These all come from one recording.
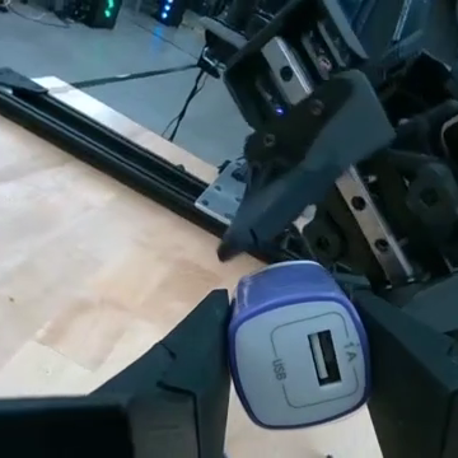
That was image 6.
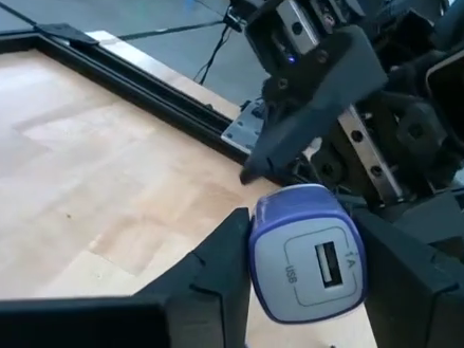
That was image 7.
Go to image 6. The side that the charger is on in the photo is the right.
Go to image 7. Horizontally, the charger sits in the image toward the right.
